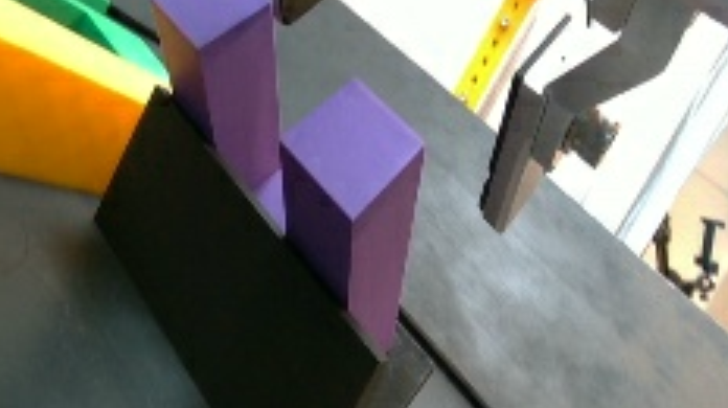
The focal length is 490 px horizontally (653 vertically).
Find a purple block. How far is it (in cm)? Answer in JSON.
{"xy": [353, 171], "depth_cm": 13.4}
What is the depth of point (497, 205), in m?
0.119
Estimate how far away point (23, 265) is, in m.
0.150
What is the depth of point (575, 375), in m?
0.368
